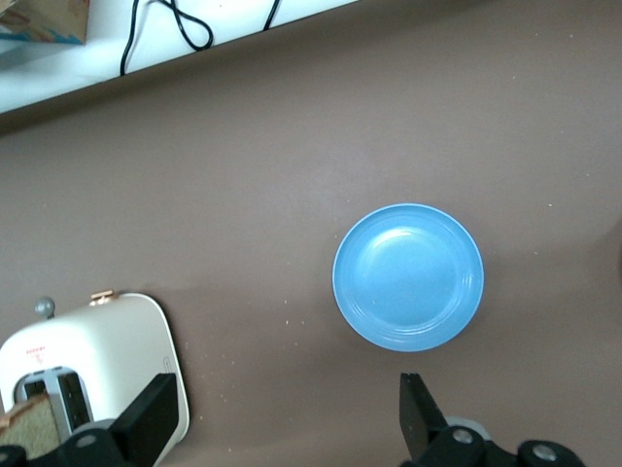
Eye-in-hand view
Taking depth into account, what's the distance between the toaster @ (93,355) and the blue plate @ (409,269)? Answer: Between the toaster @ (93,355) and the blue plate @ (409,269), the distance is 39.9 cm.
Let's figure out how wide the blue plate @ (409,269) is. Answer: Side to side, the width of the blue plate @ (409,269) is about 19.9 cm.
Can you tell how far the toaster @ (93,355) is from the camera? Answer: The distance between the camera and the toaster @ (93,355) comes out to 41.4 cm.
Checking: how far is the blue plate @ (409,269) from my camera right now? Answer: The blue plate @ (409,269) lies at roughly 51.8 cm from the camera.
